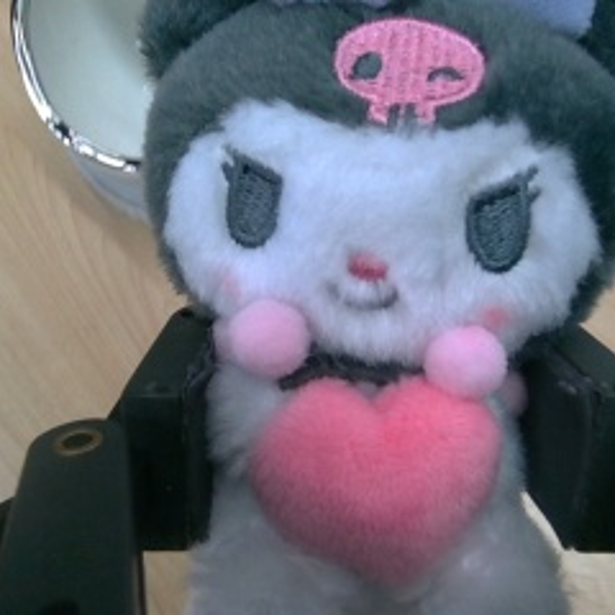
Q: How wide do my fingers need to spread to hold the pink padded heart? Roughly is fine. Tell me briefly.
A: For the pink padded heart, the width is 1in.
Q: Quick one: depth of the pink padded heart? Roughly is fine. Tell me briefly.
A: The camera sees the pink padded heart at a depth of 3in.
